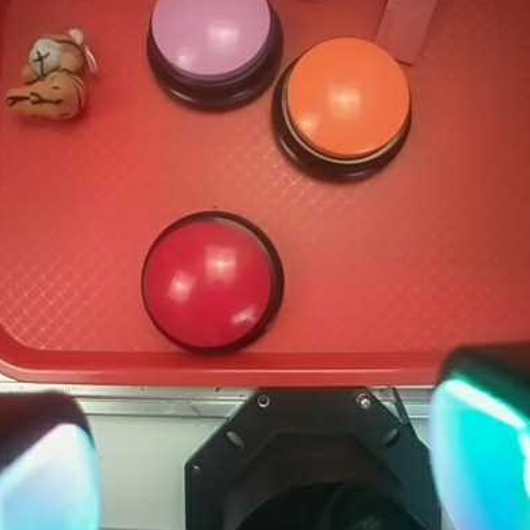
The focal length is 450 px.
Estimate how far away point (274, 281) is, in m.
0.26
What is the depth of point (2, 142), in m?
0.30
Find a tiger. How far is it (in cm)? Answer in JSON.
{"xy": [52, 94], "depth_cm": 27.7}
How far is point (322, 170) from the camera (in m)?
0.28
